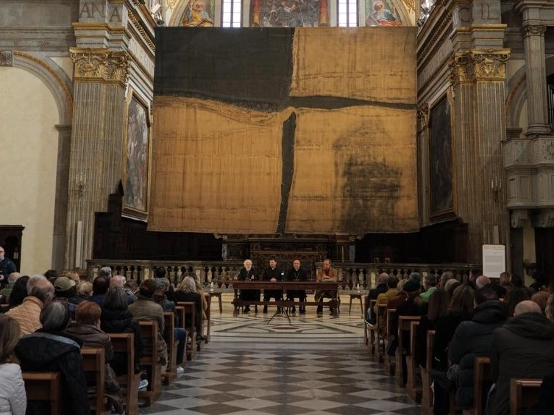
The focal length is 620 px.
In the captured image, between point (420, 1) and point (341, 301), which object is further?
point (420, 1)

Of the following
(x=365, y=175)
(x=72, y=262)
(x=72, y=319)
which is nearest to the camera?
(x=72, y=319)

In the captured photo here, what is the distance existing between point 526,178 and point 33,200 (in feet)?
38.4

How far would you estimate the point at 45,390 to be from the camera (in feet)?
10.5

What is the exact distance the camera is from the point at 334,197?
18.1m

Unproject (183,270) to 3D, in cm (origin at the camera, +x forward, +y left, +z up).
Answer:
(1562, 235, -159)

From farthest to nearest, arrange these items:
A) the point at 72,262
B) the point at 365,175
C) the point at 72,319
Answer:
the point at 365,175 → the point at 72,262 → the point at 72,319

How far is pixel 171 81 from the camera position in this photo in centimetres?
1852

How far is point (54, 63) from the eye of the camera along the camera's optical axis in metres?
15.7

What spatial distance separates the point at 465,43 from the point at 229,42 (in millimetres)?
7146

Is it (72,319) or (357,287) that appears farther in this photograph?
(357,287)

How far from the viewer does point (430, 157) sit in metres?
18.6

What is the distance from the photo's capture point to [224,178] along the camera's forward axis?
18402mm

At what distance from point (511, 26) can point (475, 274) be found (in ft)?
27.7

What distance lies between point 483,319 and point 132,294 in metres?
3.86

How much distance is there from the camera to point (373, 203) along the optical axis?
18.0 metres

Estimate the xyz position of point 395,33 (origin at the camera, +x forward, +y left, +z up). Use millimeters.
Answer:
(18467, -3555, 5231)

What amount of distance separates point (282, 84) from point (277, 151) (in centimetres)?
205

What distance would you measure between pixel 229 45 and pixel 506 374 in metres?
16.7

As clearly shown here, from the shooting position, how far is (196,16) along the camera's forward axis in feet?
83.0

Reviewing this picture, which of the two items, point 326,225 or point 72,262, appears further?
point 326,225

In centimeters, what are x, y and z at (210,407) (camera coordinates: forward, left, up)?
(534, 57, -172)

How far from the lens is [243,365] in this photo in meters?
7.44
